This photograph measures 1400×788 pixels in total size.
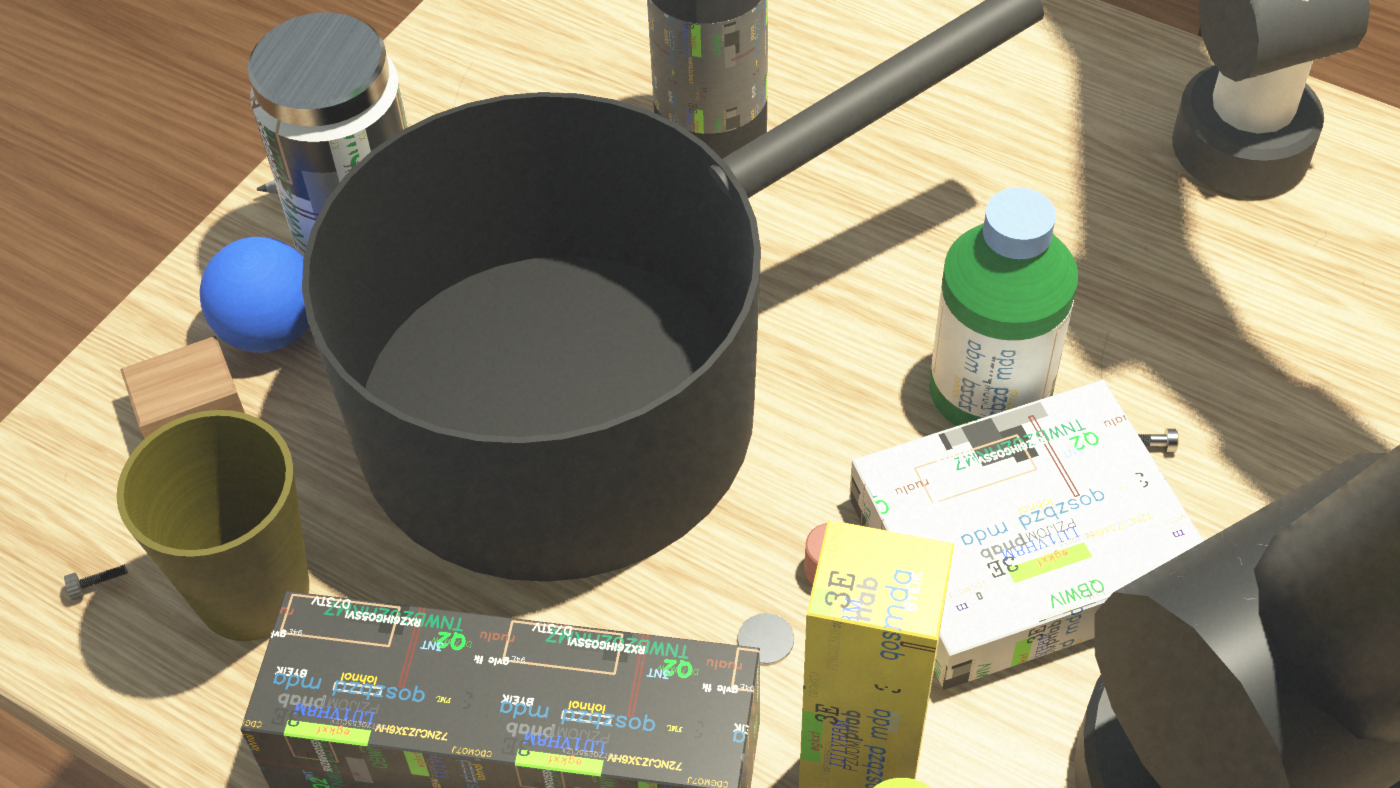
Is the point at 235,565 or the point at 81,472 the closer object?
the point at 235,565

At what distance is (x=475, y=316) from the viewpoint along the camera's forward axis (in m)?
0.92

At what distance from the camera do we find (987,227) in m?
0.79

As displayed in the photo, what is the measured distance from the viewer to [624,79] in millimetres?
1027

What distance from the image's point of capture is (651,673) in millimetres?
730

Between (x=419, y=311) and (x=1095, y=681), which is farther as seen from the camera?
(x=419, y=311)

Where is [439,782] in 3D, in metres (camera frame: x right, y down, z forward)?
(-0.104, 0.155, 0.733)

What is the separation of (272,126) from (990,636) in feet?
1.31

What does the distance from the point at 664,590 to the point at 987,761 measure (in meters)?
0.16

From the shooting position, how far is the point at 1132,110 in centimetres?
100.3

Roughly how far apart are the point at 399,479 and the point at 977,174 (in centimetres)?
36.4

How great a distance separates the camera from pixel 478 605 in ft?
2.72

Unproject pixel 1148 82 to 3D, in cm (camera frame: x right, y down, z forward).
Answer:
(24.8, -17.2, 101.5)

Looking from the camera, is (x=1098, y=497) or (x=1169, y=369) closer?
(x=1098, y=497)

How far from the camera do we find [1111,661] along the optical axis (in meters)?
0.69

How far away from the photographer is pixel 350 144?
0.85m

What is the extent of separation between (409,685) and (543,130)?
285 millimetres

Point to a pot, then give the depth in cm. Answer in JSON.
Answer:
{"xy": [568, 311], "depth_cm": 92.4}

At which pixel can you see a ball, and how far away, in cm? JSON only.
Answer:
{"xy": [255, 294], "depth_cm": 87.6}
